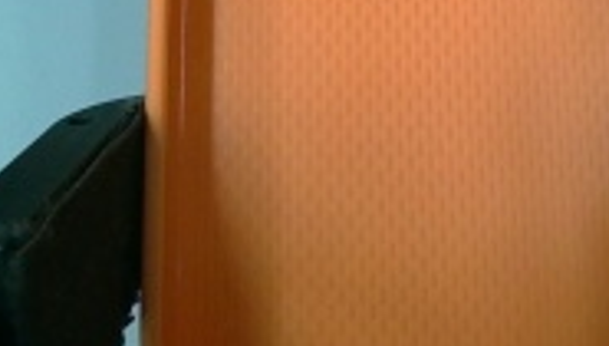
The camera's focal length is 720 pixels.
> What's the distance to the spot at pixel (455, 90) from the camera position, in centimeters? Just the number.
9
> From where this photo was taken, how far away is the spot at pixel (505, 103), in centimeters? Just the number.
9
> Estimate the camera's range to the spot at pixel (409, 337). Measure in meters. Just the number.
0.09
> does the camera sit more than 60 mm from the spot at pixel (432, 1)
Yes.
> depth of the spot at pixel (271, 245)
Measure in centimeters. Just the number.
9
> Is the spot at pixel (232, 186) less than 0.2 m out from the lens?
Yes.
